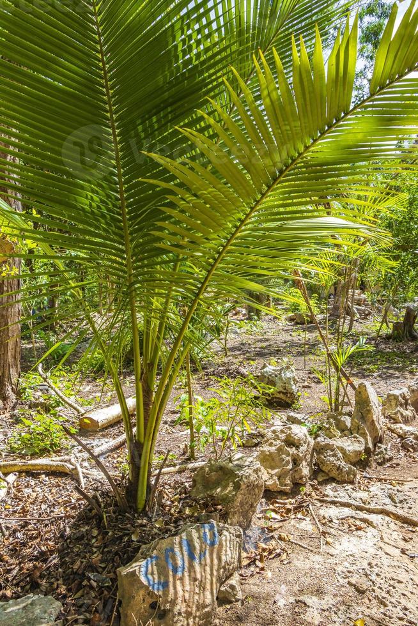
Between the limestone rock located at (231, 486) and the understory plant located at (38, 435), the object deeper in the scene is the understory plant.
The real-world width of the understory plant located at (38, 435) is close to 0.37 meters.
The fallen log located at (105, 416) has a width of 0.14 meters.
